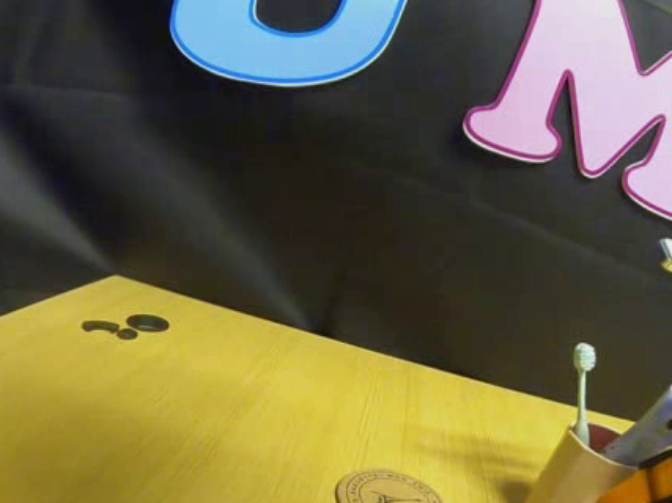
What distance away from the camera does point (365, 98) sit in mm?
576

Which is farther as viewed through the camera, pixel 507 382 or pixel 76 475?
pixel 507 382

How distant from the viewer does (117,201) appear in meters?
0.652

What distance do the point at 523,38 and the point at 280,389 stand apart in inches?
21.06

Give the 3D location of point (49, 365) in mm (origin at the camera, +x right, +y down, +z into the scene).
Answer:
(-279, 109, 418)

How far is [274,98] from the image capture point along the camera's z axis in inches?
23.15

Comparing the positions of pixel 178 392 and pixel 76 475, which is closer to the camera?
pixel 76 475

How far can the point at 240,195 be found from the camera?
0.645 m

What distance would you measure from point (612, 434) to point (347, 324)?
40.3cm

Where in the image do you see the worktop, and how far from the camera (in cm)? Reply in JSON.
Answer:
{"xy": [46, 473], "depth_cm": 26.9}

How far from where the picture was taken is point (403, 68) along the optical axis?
0.558m

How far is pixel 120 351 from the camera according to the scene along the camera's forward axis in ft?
1.618

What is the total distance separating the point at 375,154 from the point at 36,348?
44.9 cm

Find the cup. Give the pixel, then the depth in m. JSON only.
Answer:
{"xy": [572, 499], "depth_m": 0.301}

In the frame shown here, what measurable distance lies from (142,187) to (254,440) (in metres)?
0.426

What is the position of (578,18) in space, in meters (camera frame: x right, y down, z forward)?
(0.277, -0.342, 0.506)

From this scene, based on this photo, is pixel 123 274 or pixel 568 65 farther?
pixel 123 274

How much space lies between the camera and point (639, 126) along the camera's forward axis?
52.7 centimetres

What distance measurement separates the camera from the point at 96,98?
23.71 inches
